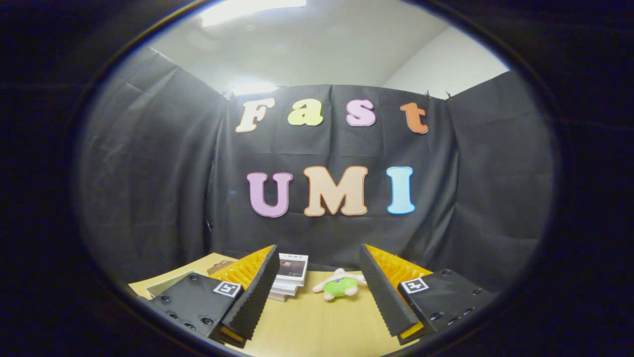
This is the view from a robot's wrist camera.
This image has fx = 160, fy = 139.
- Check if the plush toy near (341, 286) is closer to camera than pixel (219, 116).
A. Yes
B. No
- A. Yes
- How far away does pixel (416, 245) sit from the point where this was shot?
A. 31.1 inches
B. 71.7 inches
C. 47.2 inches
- A. 31.1 inches
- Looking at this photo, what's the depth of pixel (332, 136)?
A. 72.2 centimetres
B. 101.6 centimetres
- B. 101.6 centimetres
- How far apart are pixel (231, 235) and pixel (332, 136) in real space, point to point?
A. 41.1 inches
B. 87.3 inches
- A. 41.1 inches
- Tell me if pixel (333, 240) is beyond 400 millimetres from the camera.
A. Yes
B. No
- A. Yes
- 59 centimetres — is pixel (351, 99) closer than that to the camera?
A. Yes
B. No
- B. No
